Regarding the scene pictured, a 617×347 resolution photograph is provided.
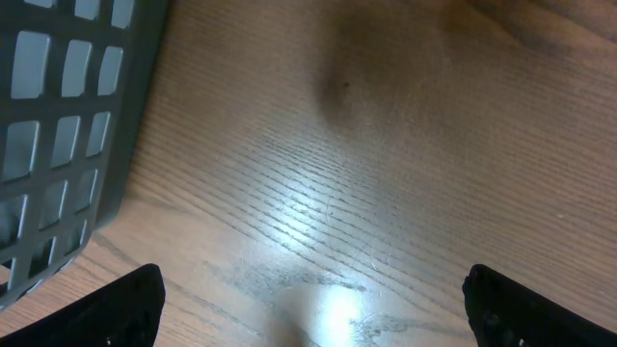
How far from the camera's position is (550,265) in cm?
20.0

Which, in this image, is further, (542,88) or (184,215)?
(184,215)

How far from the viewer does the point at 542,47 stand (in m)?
0.17

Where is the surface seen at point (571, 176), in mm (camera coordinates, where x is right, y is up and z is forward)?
(157, -2, 186)

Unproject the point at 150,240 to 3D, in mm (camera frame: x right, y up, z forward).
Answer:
(-128, -53, 248)

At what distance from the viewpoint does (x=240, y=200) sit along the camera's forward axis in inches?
8.93

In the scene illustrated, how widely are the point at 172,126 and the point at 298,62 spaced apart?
0.10 m

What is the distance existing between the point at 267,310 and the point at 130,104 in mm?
178

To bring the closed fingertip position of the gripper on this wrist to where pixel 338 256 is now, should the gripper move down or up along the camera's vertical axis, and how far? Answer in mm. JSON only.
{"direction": "down", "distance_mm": 25}

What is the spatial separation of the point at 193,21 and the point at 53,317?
0.19 metres

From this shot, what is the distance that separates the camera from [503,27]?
17.5 centimetres

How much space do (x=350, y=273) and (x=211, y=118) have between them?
147 mm

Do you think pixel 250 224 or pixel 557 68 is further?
pixel 250 224

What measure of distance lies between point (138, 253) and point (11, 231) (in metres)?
0.12

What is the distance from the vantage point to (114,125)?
0.19 meters

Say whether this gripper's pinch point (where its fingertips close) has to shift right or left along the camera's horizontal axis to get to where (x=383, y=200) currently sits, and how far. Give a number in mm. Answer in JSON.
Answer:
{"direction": "right", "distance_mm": 49}

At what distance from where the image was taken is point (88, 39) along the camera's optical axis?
0.14 metres

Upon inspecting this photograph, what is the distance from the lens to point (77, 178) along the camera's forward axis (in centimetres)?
17.2

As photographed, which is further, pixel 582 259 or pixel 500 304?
pixel 582 259

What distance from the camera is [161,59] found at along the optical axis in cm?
21.3

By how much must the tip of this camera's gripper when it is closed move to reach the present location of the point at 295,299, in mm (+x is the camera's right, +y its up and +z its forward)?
(-11, -61, 142)

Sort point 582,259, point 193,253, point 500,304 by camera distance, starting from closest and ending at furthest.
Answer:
1. point 500,304
2. point 582,259
3. point 193,253

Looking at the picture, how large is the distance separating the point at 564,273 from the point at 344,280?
142 mm

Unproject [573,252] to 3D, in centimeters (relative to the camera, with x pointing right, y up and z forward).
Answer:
(16.6, -4.9, 19.6)

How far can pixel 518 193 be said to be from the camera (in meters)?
0.19

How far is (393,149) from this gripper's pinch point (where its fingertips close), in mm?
128

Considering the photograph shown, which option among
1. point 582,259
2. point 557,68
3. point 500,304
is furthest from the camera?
point 582,259
